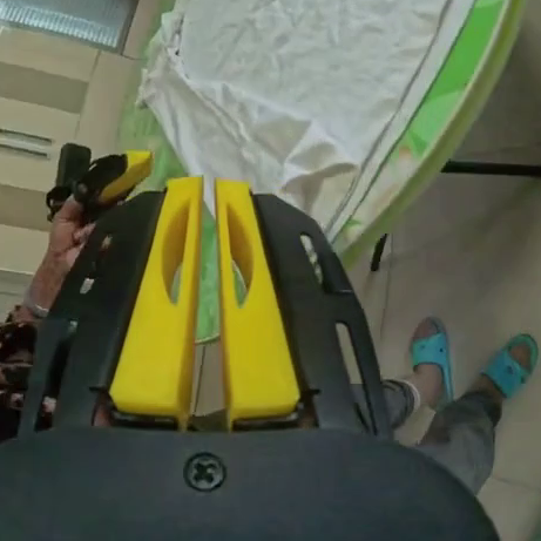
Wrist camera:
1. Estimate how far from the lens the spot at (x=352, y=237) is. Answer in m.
about 0.196 m
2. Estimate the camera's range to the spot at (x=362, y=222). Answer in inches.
about 7.6 in
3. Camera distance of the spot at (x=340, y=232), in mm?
about 202 mm
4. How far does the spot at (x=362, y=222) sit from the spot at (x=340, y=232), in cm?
about 1.5 cm
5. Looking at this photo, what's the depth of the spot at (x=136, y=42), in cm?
about 113.5 cm
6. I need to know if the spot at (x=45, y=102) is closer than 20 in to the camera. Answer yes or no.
no
